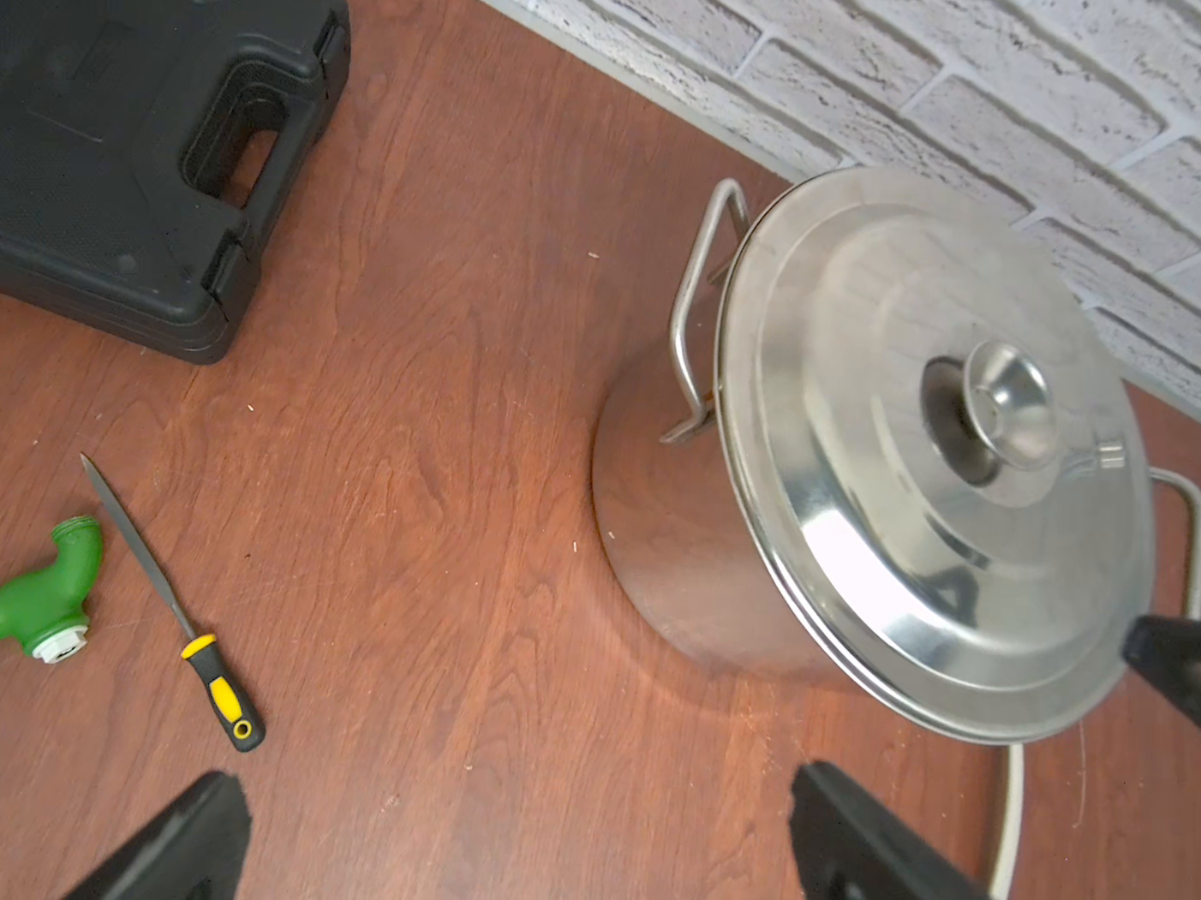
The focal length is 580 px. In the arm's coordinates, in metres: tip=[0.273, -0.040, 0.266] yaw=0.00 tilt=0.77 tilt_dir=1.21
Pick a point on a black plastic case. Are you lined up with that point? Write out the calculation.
Black plastic case: pixel (50, 125)
Where the gripper would land if lowered vertically: (382, 657)
Gap right in the image ≈ -0.171 m
Gap up in the image ≈ 0.234 m
Image right, in the arm's axes = (cos(yaw), sin(yaw)) = (cos(0.00), sin(0.00)) = (1.000, 0.000)
Image up, in the arm's axes = (-sin(yaw), cos(yaw)) = (0.000, 1.000)
Move = gap right × image right + gap up × image up = -0.171 × (1.000, 0.000) + 0.234 × (0.000, 1.000) = (-0.171, 0.234) m
New position = tip + move = (0.273, -0.040) + (-0.171, 0.234) = (0.102, 0.194) m
Distance to move = √((-0.171)² + 0.234²) = 0.290 m
Lined up (within 0.02 m)? 0.290 ≥ 0.02, so no
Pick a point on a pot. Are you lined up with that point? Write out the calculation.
Pot: pixel (673, 534)
Where the gripper would land if lowered vertically: (382, 657)
Gap right in the image ≈ 0.135 m
Gap up in the image ≈ 0.059 m
Image right, in the arm's axes = (cos(yaw), sin(yaw)) = (cos(0.00), sin(0.00)) = (1.000, 0.000)
Image up, in the arm's axes = (-sin(yaw), cos(yaw)) = (0.000, 1.000)
Move = gap right × image right + gap up × image up = 0.135 × (1.000, 0.000) + 0.059 × (0.000, 1.000) = (0.135, 0.059) m
New position = tip + move = (0.273, -0.040) + (0.135, 0.059) = (0.408, 0.019) m
Distance to move = √(0.135² + 0.059²) = 0.147 m
Lined up (within 0.02 m)? 0.147 ≥ 0.02, so no
